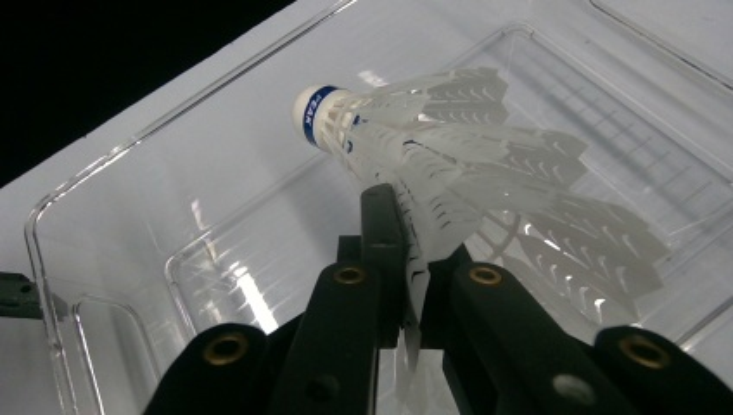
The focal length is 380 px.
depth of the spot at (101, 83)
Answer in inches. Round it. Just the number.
11

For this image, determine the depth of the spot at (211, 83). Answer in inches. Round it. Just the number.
10

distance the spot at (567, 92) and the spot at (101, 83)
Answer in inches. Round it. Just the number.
13

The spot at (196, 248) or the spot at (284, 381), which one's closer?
spot at (284, 381)

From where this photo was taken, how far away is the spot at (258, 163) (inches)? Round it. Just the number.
9

